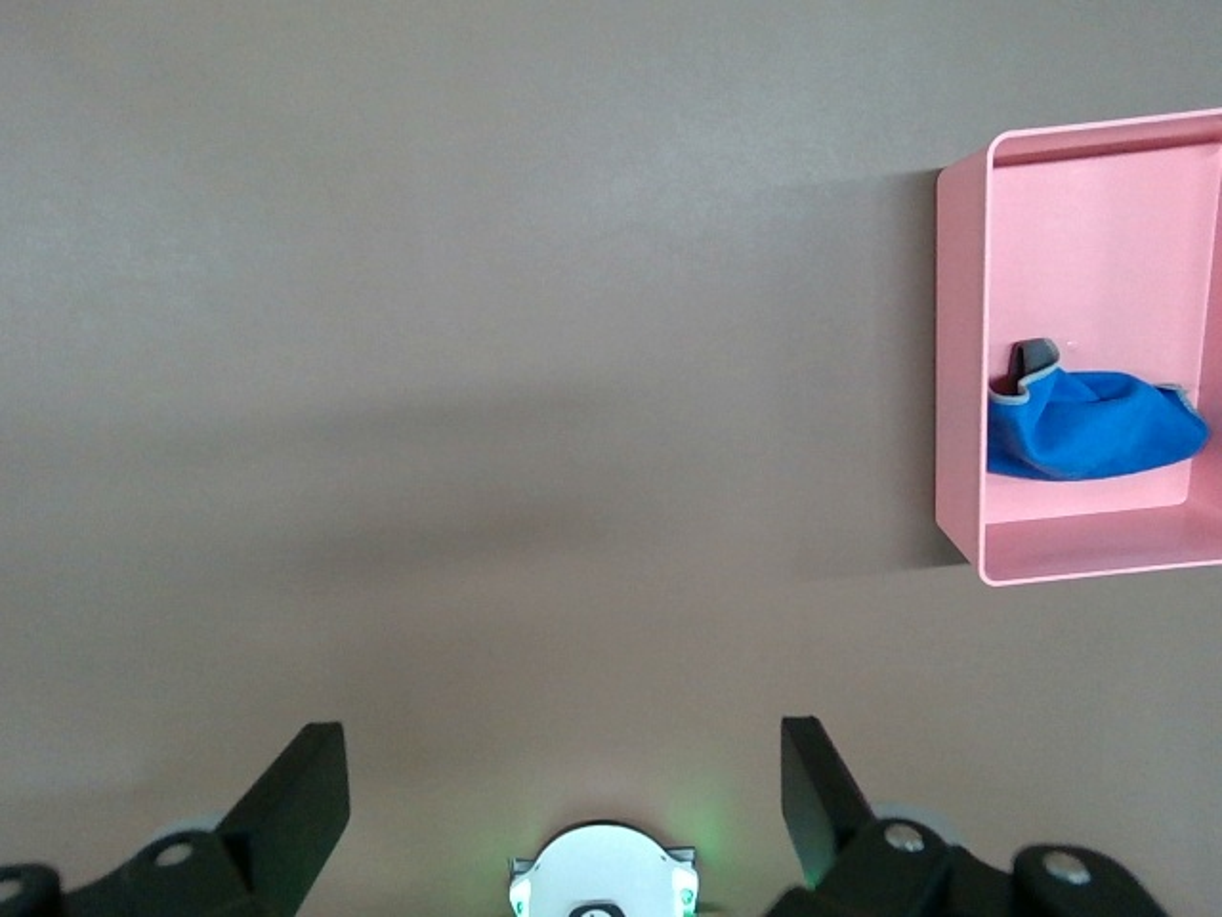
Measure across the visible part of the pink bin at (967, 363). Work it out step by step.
Real size ≈ 32.4 cm
Edges: (1077, 127), (1077, 577)
Size in pixels = 577 - 127 = 450 px
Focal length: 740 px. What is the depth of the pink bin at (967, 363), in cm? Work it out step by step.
Depth = focal length × real size / size in pixels = 740 × 32.4 / 450 = 53.3 cm
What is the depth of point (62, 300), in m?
0.603
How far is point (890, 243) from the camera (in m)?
0.590
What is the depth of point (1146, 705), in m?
0.695
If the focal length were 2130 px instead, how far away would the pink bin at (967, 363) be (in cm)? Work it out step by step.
Depth = focal length × real size / size in pixels = 2130 × 32.4 / 450 = 153.4 cm
